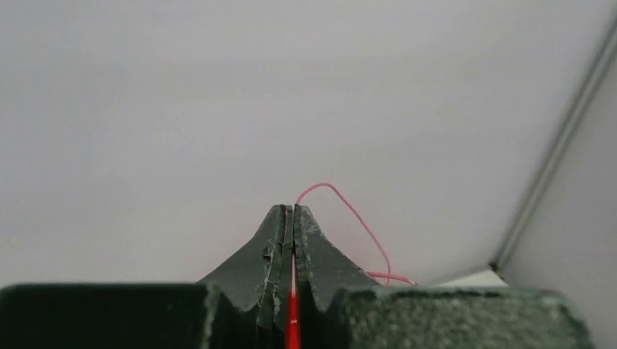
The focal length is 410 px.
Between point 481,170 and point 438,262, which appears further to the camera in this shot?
point 438,262

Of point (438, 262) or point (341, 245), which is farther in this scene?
point (438, 262)

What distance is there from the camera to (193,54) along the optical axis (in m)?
0.51

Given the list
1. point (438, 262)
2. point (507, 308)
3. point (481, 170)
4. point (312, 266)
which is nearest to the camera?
point (507, 308)

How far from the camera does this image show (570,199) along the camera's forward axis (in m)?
0.90

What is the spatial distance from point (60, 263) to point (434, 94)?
0.66 metres

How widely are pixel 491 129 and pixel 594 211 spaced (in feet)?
0.94

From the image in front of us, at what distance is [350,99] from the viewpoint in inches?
25.28

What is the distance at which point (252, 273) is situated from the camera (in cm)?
8.4

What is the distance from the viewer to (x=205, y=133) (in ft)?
1.87

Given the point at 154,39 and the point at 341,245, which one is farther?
the point at 341,245

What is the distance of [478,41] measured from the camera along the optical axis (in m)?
0.69

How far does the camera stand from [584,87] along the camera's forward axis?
0.85m

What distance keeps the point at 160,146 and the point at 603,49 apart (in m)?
0.87

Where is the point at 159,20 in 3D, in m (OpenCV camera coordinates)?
(-0.178, -0.183, 0.470)

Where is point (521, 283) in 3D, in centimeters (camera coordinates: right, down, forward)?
(53.9, 27.5, 103.3)

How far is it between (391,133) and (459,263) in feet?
1.65

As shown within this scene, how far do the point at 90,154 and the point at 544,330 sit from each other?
0.57 meters

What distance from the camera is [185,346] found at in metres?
0.03

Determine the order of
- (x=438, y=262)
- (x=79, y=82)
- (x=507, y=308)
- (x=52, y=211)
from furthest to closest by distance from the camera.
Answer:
(x=438, y=262)
(x=52, y=211)
(x=79, y=82)
(x=507, y=308)

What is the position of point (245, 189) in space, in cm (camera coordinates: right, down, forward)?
(-10.2, 2.4, 65.0)

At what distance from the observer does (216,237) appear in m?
0.68

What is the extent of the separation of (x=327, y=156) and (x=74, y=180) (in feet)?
1.24
